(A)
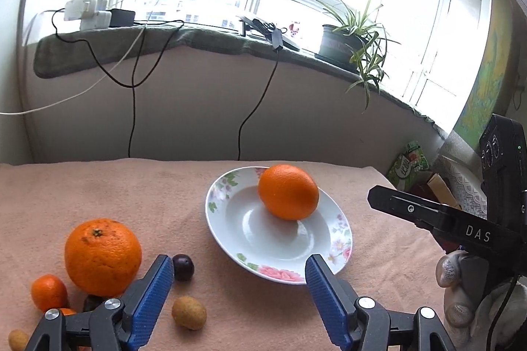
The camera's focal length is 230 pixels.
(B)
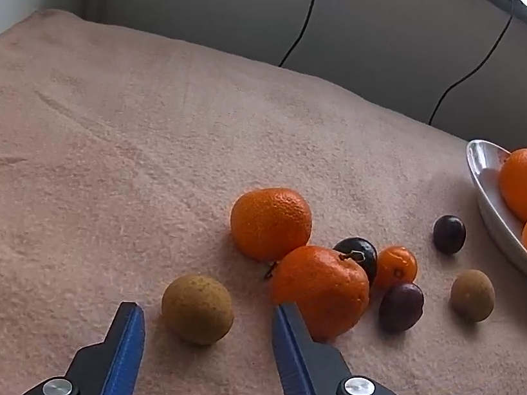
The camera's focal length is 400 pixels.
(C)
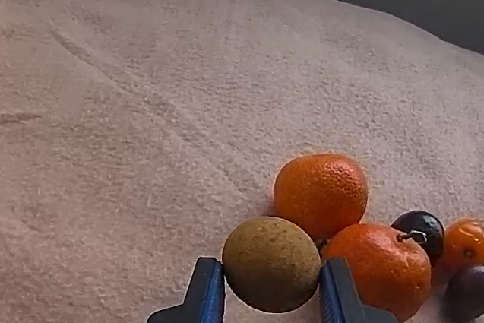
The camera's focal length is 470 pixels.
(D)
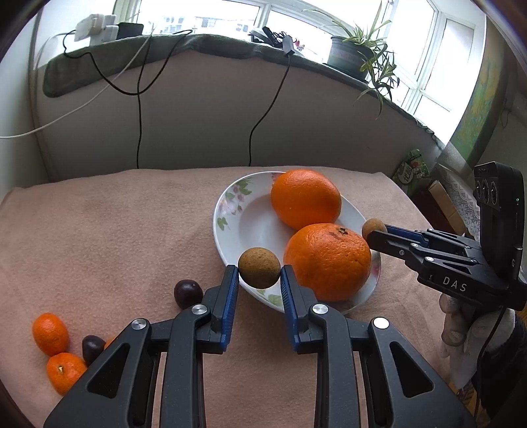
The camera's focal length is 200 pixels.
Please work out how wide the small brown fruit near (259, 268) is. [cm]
2.5 centimetres
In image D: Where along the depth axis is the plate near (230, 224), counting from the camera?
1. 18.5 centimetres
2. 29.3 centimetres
1.
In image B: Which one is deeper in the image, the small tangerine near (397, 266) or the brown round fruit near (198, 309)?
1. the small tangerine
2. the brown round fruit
1.
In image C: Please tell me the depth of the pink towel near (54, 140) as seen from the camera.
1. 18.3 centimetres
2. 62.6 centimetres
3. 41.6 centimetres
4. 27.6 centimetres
1.
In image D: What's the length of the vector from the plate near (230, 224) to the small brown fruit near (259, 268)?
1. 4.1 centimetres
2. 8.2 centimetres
2.
